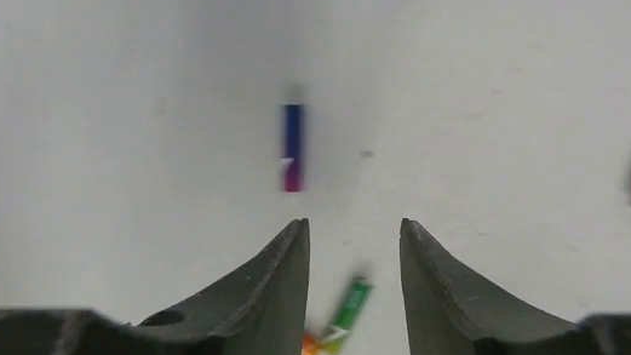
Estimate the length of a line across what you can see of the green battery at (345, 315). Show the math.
True size ~ 4.4 cm
Edges: (327, 353), (364, 278)
Size in the image = sqrt((364 - 327)**2 + (353 - 278)**2) = 84 px
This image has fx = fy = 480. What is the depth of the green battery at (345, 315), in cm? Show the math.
Depth = focal length * true size / size in the image = 480 * 4.4 / 84 = 25.1 cm
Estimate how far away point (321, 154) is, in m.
0.239
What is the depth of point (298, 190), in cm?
23.4
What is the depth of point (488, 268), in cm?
25.0
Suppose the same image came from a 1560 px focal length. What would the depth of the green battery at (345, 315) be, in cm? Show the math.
Depth = focal length * true size / size in the image = 1560 * 4.4 / 84 = 81.7 cm
